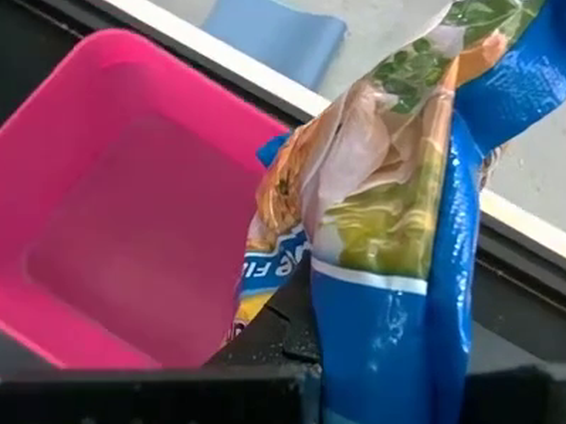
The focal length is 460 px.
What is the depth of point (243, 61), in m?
0.260
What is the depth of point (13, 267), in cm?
22.4
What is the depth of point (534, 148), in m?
1.268
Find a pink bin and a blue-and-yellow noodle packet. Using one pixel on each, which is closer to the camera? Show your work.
Pink bin: pixel (77, 236), depth ≈ 23.5 cm
Blue-and-yellow noodle packet: pixel (366, 197), depth ≈ 7.6 cm
Depths: 7.6 < 23.5
Closer to the camera: blue-and-yellow noodle packet
